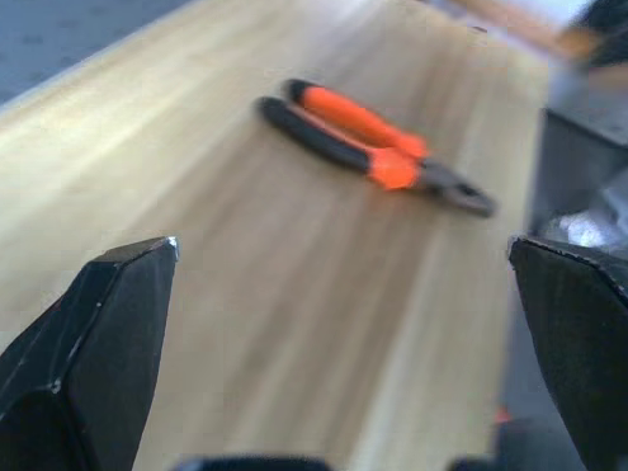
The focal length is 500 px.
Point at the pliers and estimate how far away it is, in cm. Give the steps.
Pixel: (322, 119)
Opposite edges: (285, 100), (492, 211)
Size in the image = sqrt((492 - 285)^2 + (211 - 100)^2) = 235 px
True size: about 15.3 cm
Depth = focal length * true size / size in the image = 500 * 15.3 / 235 = 32.6 cm
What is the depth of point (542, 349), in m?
0.092
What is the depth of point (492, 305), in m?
0.273
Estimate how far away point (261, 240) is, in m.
0.260
